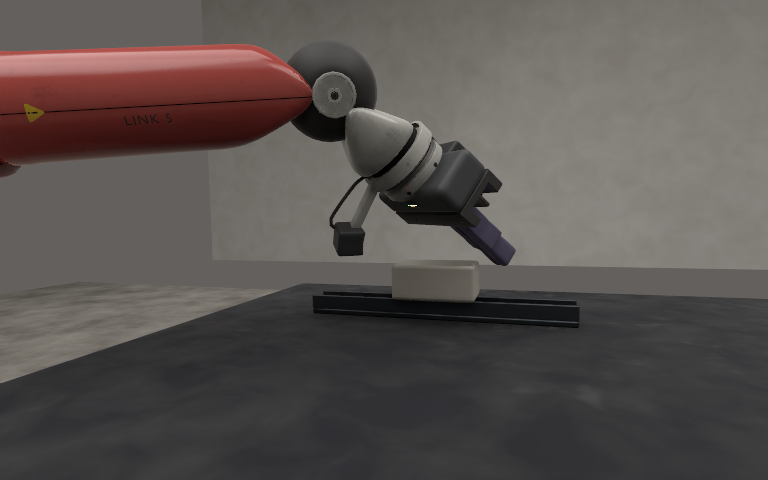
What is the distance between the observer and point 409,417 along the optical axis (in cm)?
23.2

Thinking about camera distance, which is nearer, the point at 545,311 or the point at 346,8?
the point at 545,311

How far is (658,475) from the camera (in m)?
0.18

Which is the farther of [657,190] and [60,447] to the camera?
[657,190]

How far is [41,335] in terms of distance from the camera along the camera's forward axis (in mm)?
3390

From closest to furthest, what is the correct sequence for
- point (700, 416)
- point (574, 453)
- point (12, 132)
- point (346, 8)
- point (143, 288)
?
point (574, 453) → point (700, 416) → point (12, 132) → point (143, 288) → point (346, 8)

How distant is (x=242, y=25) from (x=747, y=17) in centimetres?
780.3

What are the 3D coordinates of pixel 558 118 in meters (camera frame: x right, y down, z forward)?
(2.606, -1.815, 6.707)

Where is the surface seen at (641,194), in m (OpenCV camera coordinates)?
(3.693, -0.653, 6.440)

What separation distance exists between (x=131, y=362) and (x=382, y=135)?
250 millimetres

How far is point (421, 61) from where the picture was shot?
23.861 feet

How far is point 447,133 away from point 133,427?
731.6 cm

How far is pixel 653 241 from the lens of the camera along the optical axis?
6433 millimetres

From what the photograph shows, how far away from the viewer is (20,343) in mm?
3185

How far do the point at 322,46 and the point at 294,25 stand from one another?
336.49 inches

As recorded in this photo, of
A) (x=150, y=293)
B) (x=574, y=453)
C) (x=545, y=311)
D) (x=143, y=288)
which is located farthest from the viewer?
(x=143, y=288)

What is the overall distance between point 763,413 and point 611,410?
0.07m

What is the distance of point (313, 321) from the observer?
441 millimetres

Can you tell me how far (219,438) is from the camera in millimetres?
214

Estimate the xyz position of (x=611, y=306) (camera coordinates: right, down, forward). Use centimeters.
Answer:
(24.4, 7.1, 48.1)

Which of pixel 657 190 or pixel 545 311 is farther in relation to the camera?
pixel 657 190

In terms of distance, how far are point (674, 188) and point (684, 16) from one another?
7.670 feet

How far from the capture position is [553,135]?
22.125 feet
